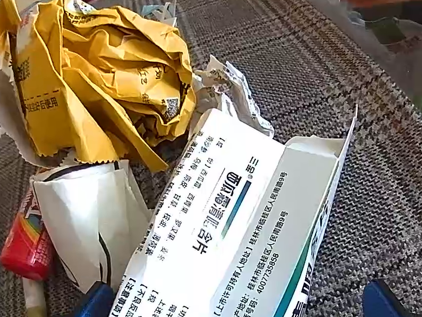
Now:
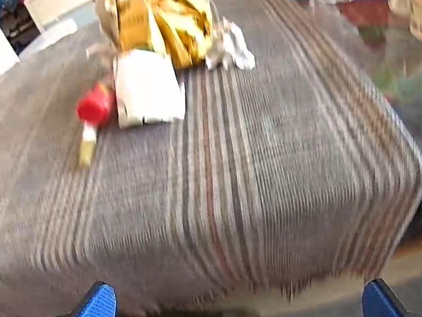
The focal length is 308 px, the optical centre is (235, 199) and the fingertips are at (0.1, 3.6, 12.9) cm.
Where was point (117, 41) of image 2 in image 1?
[27, 131]
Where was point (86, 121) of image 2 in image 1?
[22, 277]
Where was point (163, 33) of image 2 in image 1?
[100, 115]
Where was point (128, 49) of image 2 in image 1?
[48, 163]
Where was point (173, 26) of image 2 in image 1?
[115, 95]
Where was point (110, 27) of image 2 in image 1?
[12, 101]
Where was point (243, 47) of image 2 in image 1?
[253, 107]
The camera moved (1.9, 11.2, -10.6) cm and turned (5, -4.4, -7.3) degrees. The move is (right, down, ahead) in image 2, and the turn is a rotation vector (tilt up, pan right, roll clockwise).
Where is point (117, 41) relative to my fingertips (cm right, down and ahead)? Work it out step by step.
In image 1: (27, 131)
Lens distortion: too large to triangulate
Depth by eye ≈ 24.0 cm
Right of the camera ≈ -10.8 cm
Down from the camera ≈ -14.5 cm
Offset = (right, down, depth) - fingertips = (-10.8, -14.5, 24.0) - (0.1, 3.6, 12.9) = (-10.9, -18.1, 11.1) cm
Between the fingers? no
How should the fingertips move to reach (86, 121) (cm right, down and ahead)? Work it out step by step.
In image 1: (22, 277)
Lens distortion: too large to triangulate
Depth by eye ≈ 24.9 cm
Right of the camera ≈ -13.6 cm
Down from the camera ≈ -7.1 cm
Offset = (right, down, depth) - fingertips = (-13.6, -7.1, 24.9) - (0.1, 3.6, 12.9) = (-13.7, -10.7, 12.0) cm
Between the fingers? no
